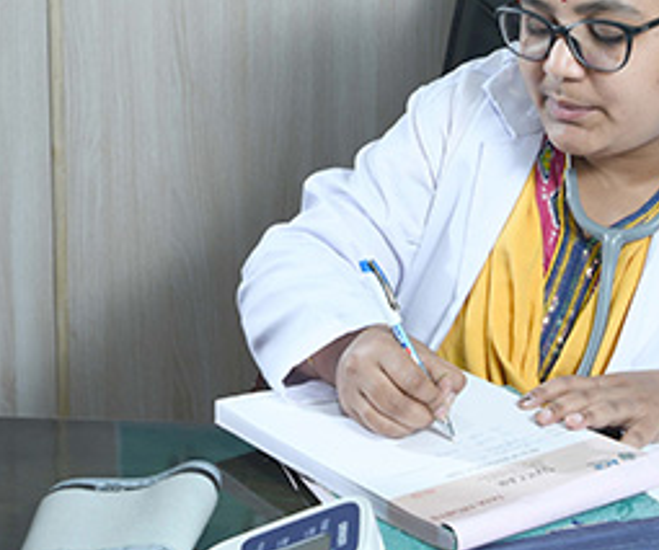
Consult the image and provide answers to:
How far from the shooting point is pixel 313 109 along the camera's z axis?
8.37ft

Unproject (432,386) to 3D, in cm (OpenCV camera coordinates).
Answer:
(9, 10, 133)

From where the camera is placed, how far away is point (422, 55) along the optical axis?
253 cm

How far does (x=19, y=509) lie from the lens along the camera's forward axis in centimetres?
120

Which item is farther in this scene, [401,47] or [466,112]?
[401,47]

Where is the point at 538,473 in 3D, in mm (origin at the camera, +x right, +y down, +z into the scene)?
(162, 153, 1180)

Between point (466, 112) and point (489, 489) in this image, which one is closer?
point (489, 489)

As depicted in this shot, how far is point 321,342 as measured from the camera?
4.77 ft

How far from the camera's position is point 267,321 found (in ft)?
5.03

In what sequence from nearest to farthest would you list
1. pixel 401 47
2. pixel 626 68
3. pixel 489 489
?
1. pixel 489 489
2. pixel 626 68
3. pixel 401 47

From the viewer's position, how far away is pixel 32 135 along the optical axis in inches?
99.1

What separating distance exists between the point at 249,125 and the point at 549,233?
0.94 metres

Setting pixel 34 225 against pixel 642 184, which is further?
pixel 34 225

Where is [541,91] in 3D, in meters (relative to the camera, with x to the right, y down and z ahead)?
(0.23, -0.20, 1.64)

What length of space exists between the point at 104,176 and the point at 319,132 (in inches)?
15.2

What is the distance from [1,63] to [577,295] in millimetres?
1221

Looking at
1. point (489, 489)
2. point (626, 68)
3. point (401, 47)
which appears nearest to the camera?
point (489, 489)

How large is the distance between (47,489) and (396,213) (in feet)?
2.33

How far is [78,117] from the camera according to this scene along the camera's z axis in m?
2.51

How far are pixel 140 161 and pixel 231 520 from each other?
4.73 feet

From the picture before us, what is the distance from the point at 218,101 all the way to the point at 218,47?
0.31ft

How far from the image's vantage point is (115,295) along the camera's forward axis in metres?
2.62

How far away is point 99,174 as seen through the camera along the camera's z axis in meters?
2.55
